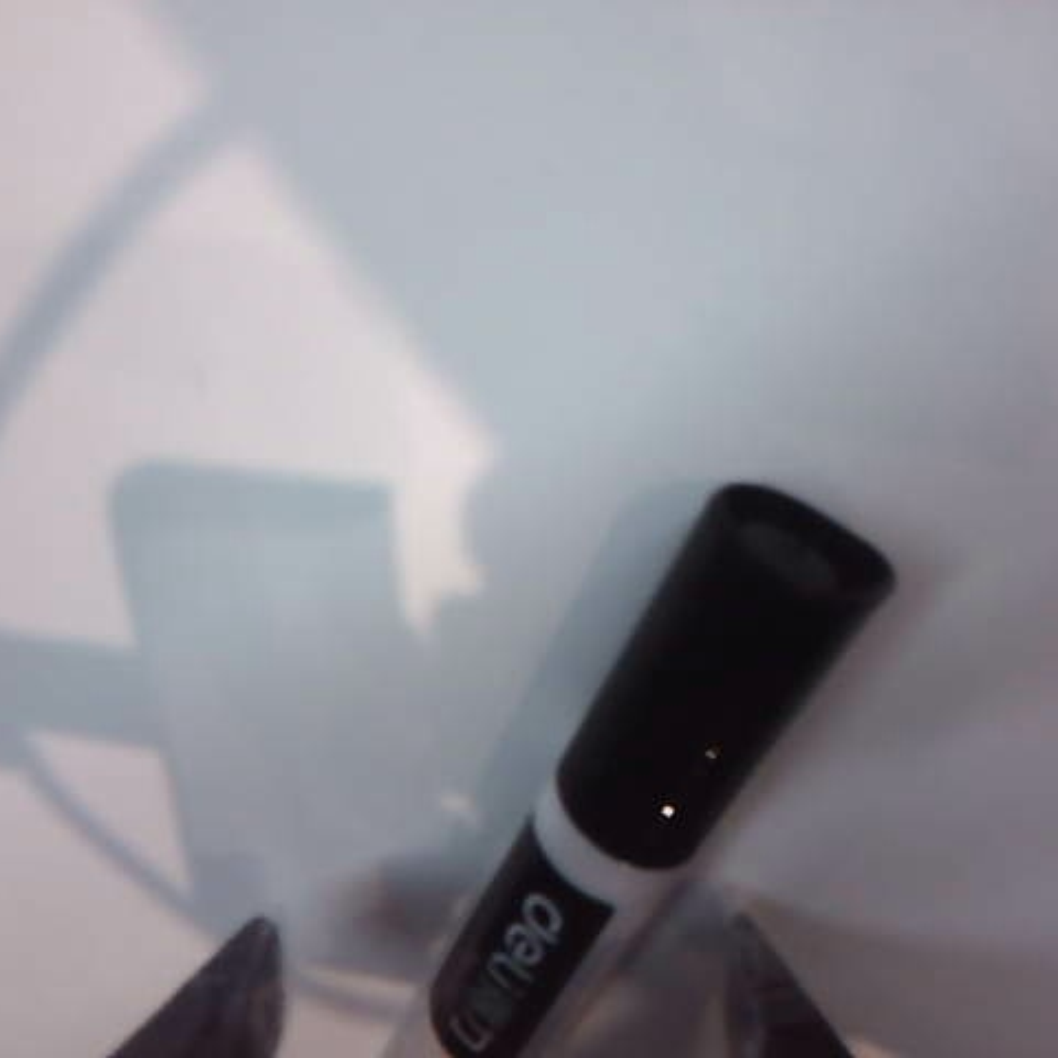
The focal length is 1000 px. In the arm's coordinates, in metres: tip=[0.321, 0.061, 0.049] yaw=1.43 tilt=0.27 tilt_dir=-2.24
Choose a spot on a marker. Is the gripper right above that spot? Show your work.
Marker: pixel (770, 589)
Spot straight below the gripper: (535, 838)
Gap right in the image ~ 0.023 m
Gap up in the image ~ 0.039 m
Image right, in the arm's axes = (cos(yaw), sin(yaw)) = (cos(1.43), sin(1.43)) = (0.140, 0.990)
Image up, in the arm's axes = (-sin(yaw), cos(yaw)) = (-0.990, 0.140)
Move = gap right * image right + gap up * image up = 0.023 * (0.140, 0.990) + 0.039 * (-0.990, 0.140) = (-0.035, 0.028) m
Goal = tip + move = (0.321, 0.061) + (-0.035, 0.028) = (0.286, 0.089) m
Distance to move = sqrt((-0.035)**2 + 0.028**2) = 0.045 m
Lined up (within 0.02 m)? 0.045 >= 0.02, so no
